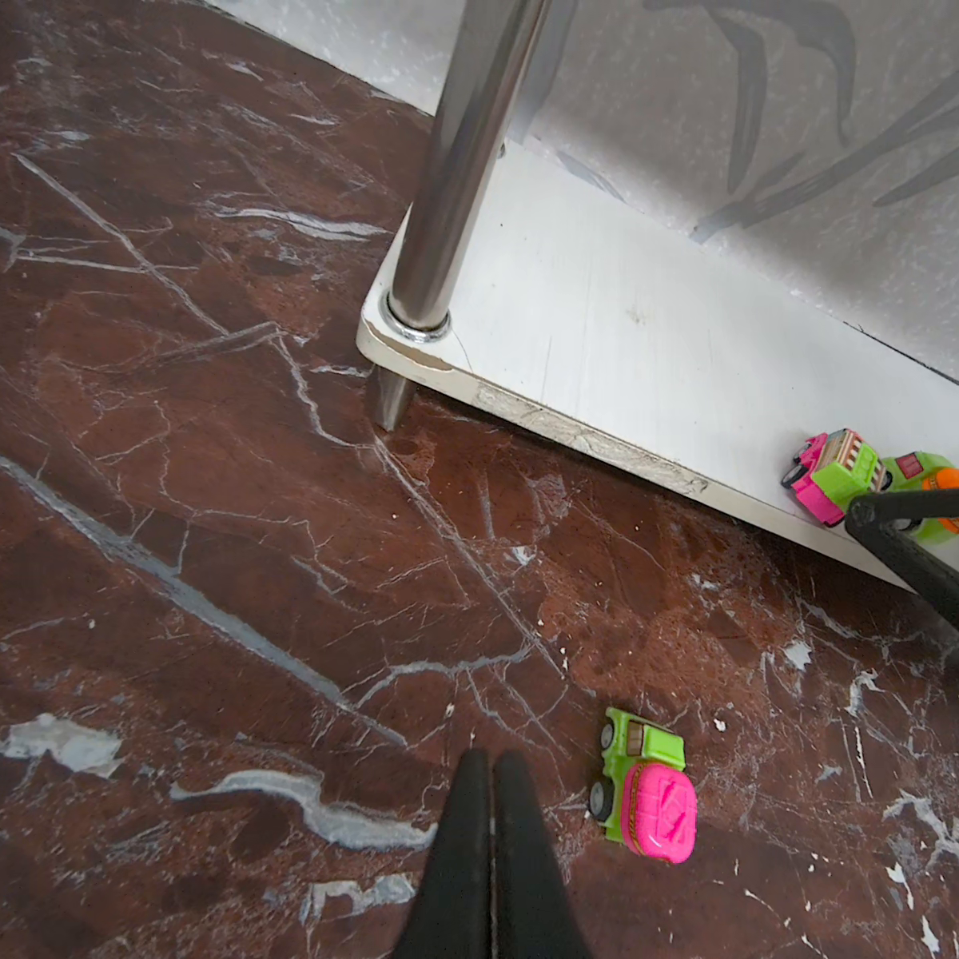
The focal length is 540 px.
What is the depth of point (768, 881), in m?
0.236
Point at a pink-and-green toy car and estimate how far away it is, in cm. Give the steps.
Location: (642, 801)
Edge pixels: (599, 777), (695, 794)
Span in pixels = √((695 − 599)² + (794 − 777)²) = 97 px
Physical span ≈ 3.8 cm
Distance = focal length × physical span / span in pixels = 540 × 3.8 / 97 = 21.2 cm
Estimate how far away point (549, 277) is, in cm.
28.2
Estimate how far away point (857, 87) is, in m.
0.446
